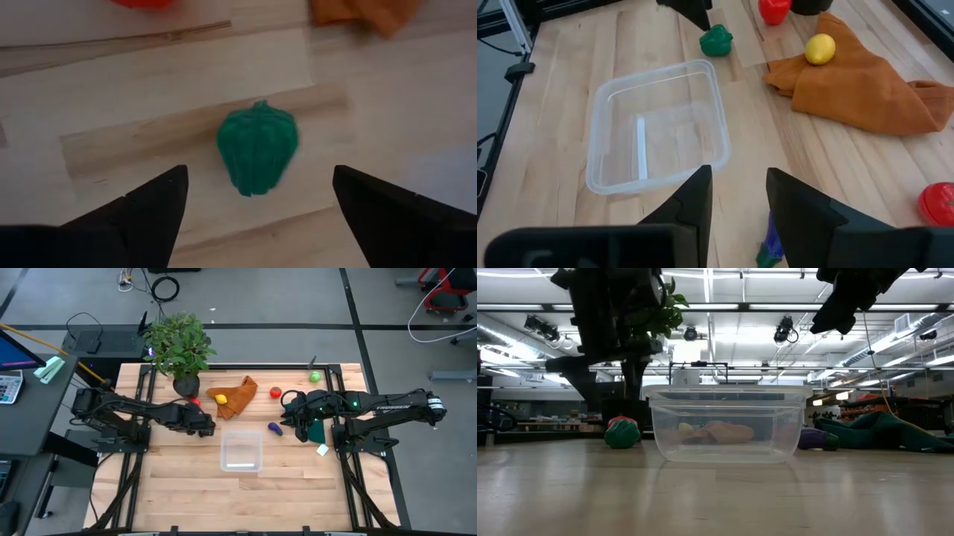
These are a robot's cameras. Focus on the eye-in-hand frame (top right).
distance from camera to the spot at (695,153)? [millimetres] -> 345 mm
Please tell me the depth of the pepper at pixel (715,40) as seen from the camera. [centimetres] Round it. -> 40 cm
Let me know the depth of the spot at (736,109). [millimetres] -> 371 mm
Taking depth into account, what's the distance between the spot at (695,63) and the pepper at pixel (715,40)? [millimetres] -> 93 mm
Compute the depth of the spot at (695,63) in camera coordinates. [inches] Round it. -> 13 in
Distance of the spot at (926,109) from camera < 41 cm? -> yes
